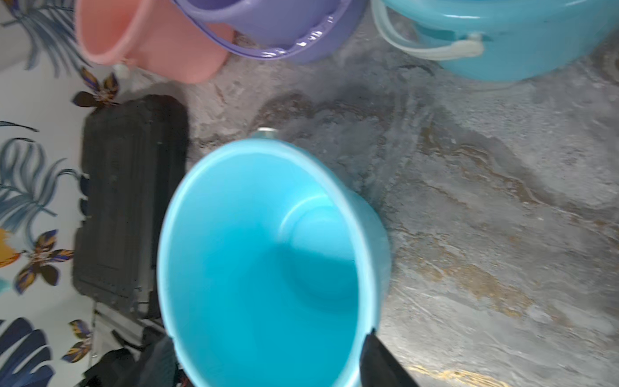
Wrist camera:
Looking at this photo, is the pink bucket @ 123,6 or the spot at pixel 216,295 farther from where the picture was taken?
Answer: The pink bucket @ 123,6.
